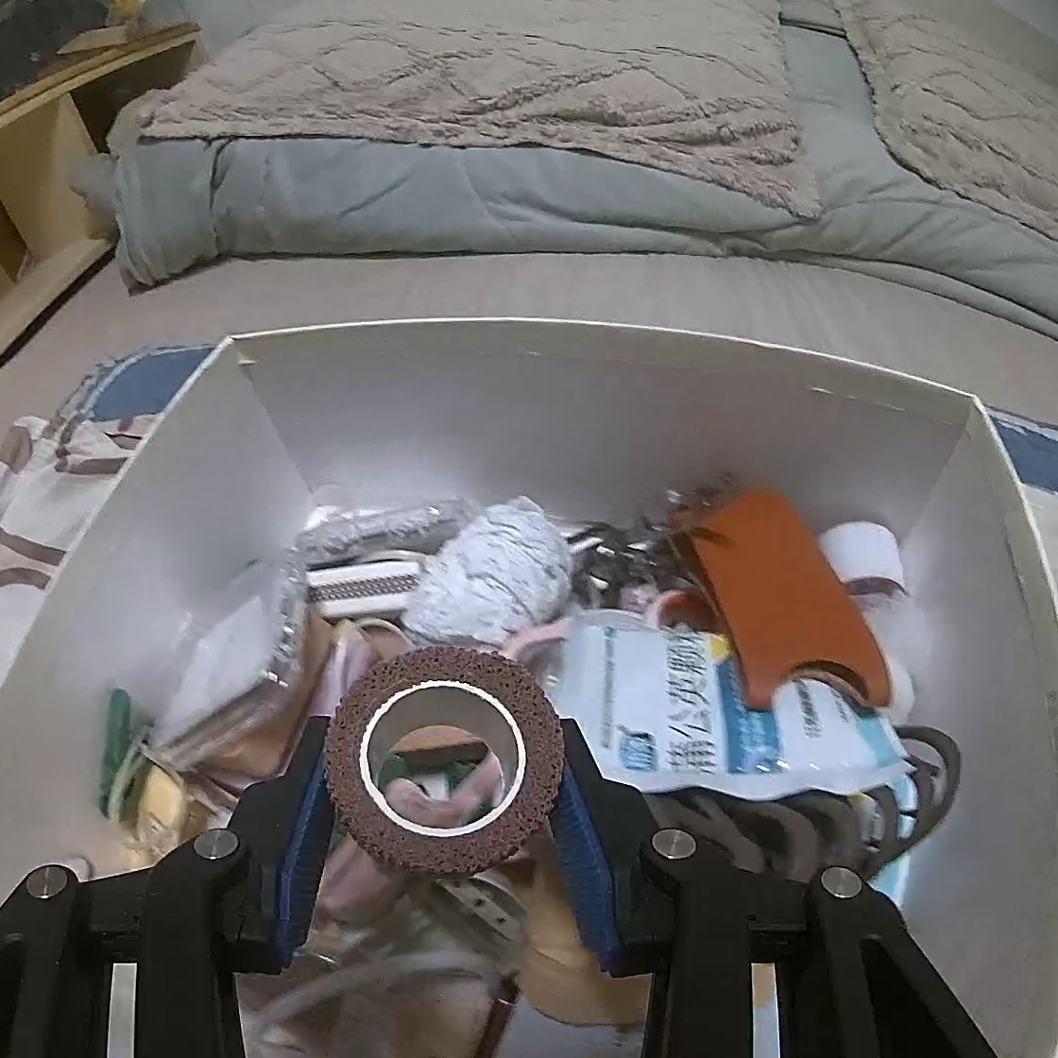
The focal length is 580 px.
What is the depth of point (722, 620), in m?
0.164
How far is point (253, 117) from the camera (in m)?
0.425
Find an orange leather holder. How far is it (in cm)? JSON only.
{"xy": [793, 620], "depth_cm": 15.1}
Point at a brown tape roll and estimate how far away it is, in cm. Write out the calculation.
Pixel: (487, 696)
Opposite edges: (325, 760), (562, 760)
Span in pixels = 562 - 325 = 237 px
Physical span: about 4.2 cm
Depth = focal length * physical span / span in pixels = 580 * 4.2 / 237 = 10.3 cm
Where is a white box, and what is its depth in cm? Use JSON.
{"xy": [592, 419], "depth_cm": 21.3}
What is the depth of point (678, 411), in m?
0.196
